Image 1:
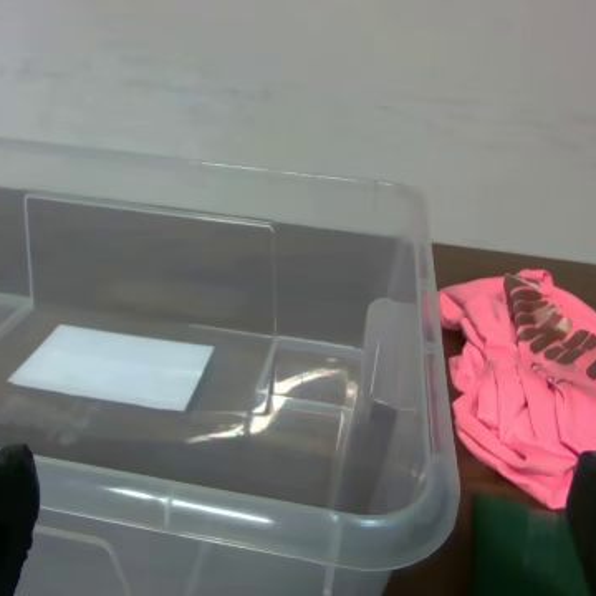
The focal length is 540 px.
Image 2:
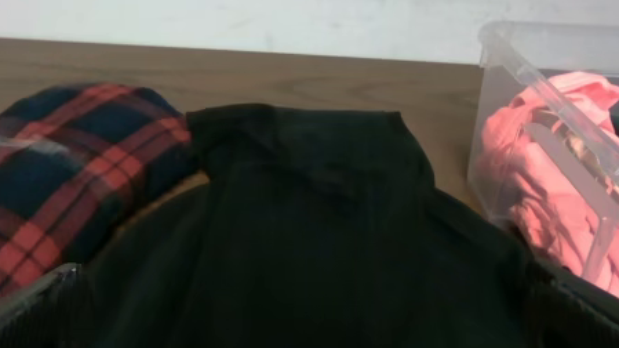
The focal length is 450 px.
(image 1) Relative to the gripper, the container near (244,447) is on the left.
